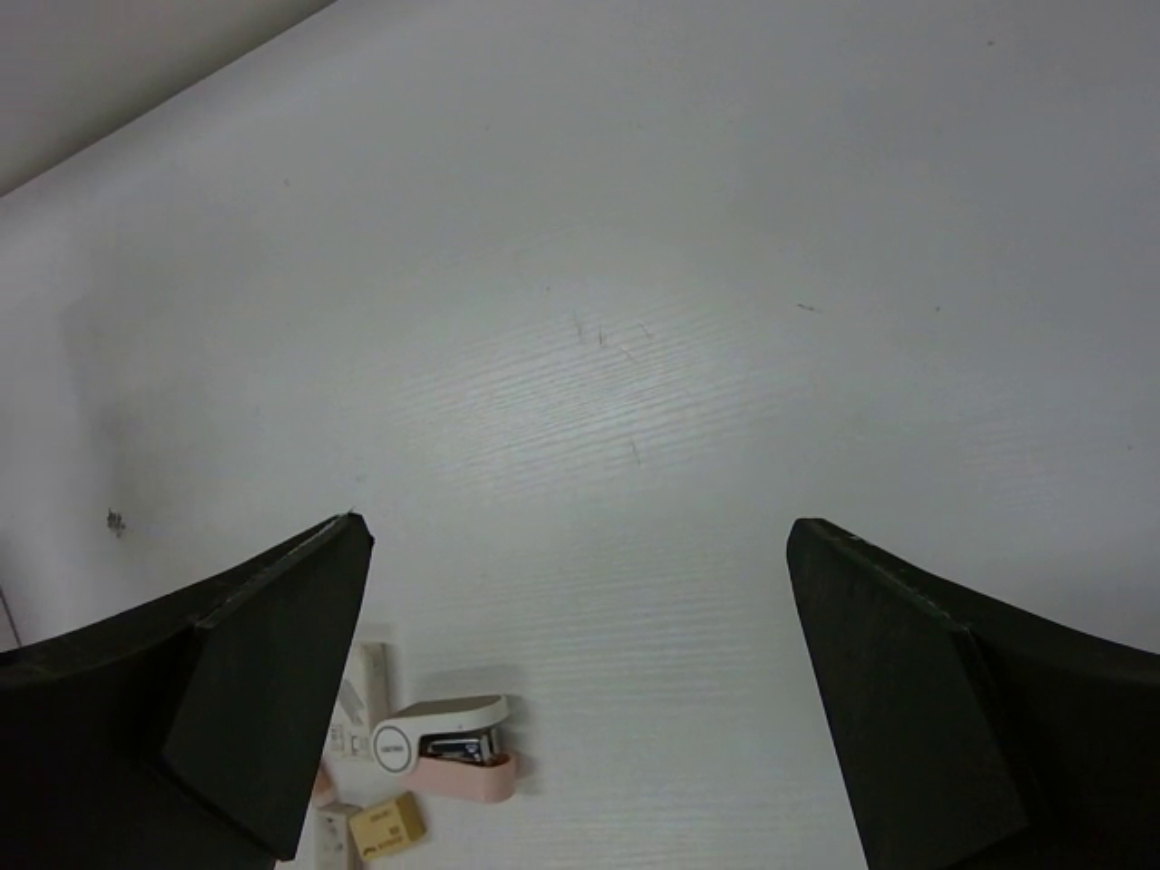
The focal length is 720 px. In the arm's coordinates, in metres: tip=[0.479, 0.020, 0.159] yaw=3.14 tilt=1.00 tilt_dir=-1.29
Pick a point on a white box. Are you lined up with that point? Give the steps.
White box: pixel (359, 705)
Where the gripper would land if lowered vertically: (732, 511)
Offset right in the image ≈ -0.178 m
Offset up in the image ≈ -0.094 m
Image right, in the arm's axes = (cos(yaw), sin(yaw)) = (cos(3.14), sin(3.14)) = (-1.000, 0.002)
Image up, in the arm's axes = (-sin(yaw), cos(yaw)) = (-0.002, -1.000)
Move = offset right × image right + offset up × image up = -0.178 × (-1.000, 0.002) + (-0.094) × (-0.002, -1.000) = (0.178, 0.094) m
Target = tip + move = (0.479, 0.020) + (0.178, 0.094) = (0.657, 0.114) m
Length of the move = √(0.178² + 0.094²) = 0.201 m
Lined up (within 0.02 m)? 0.201 ≥ 0.02, so no
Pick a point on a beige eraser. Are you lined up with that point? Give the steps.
Beige eraser: pixel (385, 829)
Where the gripper would land if lowered vertically: (732, 511)
Offset right in the image ≈ -0.166 m
Offset up in the image ≈ -0.151 m
Image right, in the arm's axes = (cos(yaw), sin(yaw)) = (cos(3.14), sin(3.14)) = (-1.000, 0.002)
Image up, in the arm's axes = (-sin(yaw), cos(yaw)) = (-0.002, -1.000)
Move = offset right × image right + offset up × image up = -0.166 × (-1.000, 0.002) + (-0.151) × (-0.002, -1.000) = (0.166, 0.151) m
Target = tip + move = (0.479, 0.020) + (0.166, 0.151) = (0.645, 0.171) m
Length of the move = √(0.166² + 0.151²) = 0.224 m
Lined up (within 0.02 m)? 0.224 ≥ 0.02, so no
